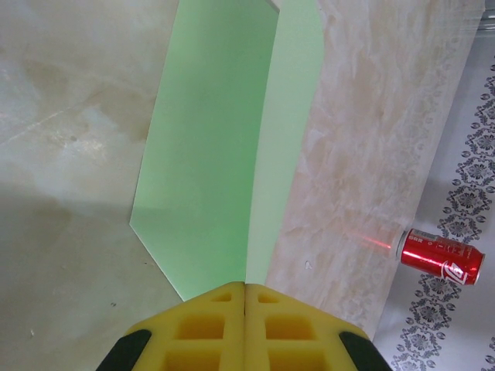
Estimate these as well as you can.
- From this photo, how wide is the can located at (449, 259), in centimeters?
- ~6.2 cm
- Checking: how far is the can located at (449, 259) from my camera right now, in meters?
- ~0.471 m
